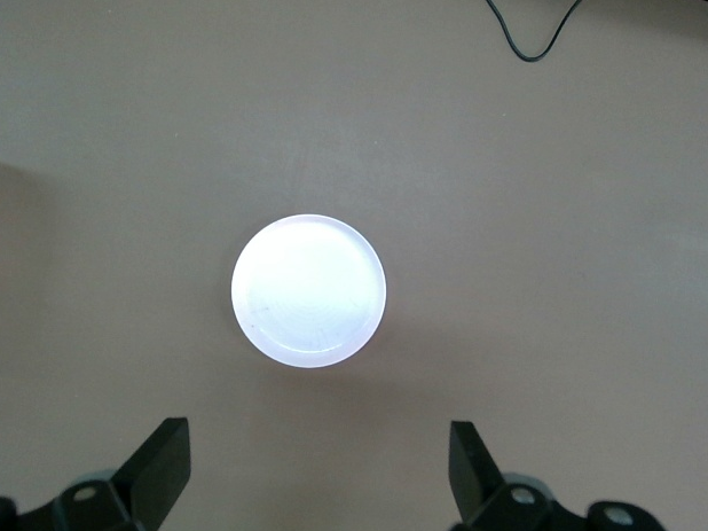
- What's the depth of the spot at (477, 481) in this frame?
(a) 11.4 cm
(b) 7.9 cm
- a
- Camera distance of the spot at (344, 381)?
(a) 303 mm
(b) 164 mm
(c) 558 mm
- c
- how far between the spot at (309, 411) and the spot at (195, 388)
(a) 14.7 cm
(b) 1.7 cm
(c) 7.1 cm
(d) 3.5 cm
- a
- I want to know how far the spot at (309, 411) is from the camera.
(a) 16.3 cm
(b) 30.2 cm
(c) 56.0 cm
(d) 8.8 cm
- c
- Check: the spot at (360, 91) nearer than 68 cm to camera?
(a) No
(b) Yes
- b
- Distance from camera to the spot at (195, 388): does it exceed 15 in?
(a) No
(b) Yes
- b
